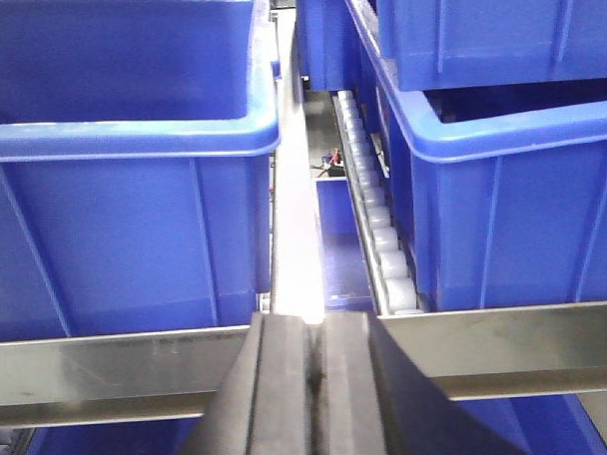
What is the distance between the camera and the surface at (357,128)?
66.6 centimeters
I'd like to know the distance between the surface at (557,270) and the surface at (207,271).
23.7 centimeters
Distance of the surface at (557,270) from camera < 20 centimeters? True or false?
false
